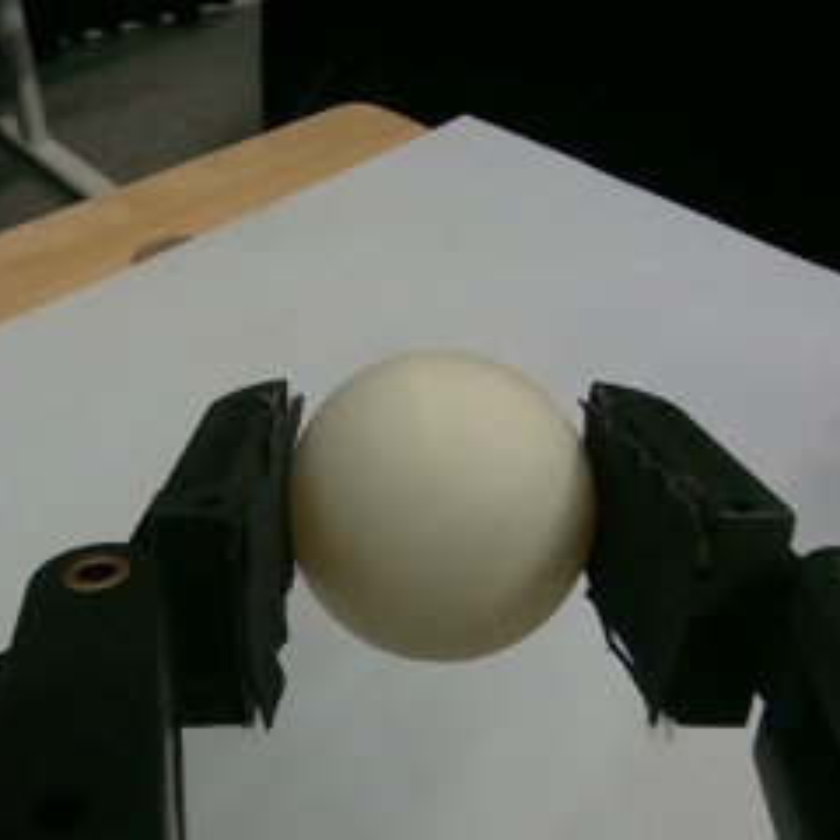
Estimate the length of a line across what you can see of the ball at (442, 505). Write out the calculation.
True size ≈ 3.6 cm
Edges: (292, 505), (593, 505)
Size in the image = 593 - 292 = 301 px
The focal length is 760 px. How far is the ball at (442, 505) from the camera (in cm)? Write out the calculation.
Distance from the camera = focal length * true size / size in the image = 760 * 3.6 / 301 = 9.1 cm
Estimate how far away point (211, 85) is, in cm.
207.5
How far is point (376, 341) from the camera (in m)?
0.355
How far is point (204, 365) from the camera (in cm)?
33.2
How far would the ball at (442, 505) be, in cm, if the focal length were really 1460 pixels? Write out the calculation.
Distance from the camera = focal length * true size / size in the image = 1460 * 3.6 / 301 = 17.5 cm
